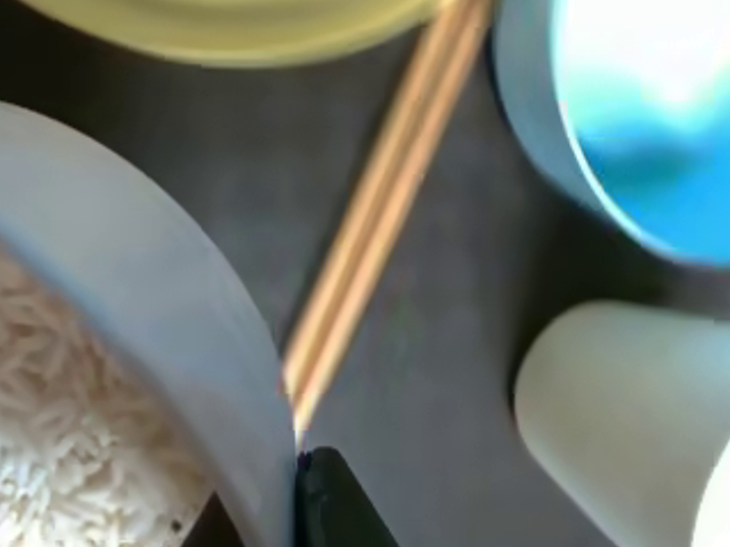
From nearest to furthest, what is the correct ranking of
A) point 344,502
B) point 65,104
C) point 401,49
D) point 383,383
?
point 344,502 → point 65,104 → point 401,49 → point 383,383

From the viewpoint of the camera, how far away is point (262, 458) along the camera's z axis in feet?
0.252

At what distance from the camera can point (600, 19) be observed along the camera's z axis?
0.227m

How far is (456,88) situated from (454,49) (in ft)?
0.036

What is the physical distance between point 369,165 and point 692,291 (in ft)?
0.419

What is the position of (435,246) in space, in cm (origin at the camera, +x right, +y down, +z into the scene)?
(2.0, -0.8, 22.5)

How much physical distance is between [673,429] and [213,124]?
0.134m

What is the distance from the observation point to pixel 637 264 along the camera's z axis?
255 mm

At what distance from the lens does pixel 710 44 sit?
23.9 centimetres

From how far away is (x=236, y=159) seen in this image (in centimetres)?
19.5

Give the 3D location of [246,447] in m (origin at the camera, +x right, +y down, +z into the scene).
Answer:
(-0.012, 0.017, 0.075)

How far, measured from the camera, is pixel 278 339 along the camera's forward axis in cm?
21.1

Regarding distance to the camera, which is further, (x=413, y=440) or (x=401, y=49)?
(x=413, y=440)

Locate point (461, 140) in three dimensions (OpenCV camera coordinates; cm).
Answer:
(2.7, -3.9, 22.0)

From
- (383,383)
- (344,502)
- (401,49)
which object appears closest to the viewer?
(344,502)

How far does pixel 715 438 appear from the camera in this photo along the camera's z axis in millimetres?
174

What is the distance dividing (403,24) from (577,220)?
0.092 meters

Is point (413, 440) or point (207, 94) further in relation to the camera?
point (413, 440)

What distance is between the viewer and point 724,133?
0.781ft

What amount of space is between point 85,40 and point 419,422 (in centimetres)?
14.7

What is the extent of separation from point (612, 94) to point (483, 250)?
0.062 meters

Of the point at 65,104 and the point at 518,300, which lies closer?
the point at 65,104

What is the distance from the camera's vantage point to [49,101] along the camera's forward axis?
0.173 meters
